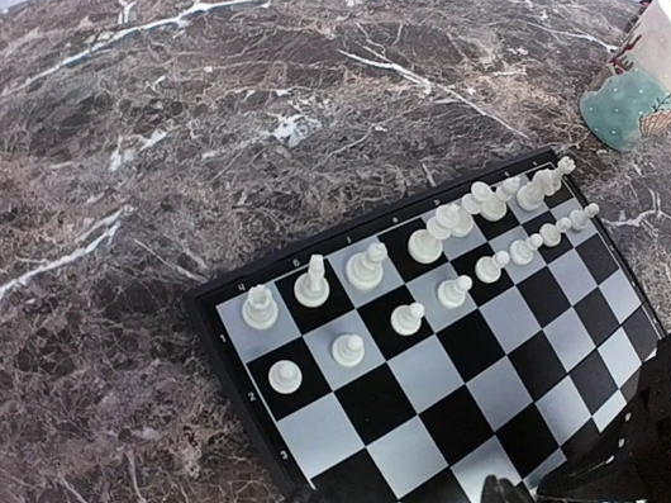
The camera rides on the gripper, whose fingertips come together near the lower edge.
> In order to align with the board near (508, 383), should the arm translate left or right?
right
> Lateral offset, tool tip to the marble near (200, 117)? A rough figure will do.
left 13 centimetres
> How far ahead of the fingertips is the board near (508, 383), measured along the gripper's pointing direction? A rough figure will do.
around 13 centimetres
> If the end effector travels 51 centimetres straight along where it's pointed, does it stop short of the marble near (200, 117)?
nope
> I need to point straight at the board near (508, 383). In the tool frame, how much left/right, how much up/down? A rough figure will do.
right 6 centimetres; down 6 centimetres
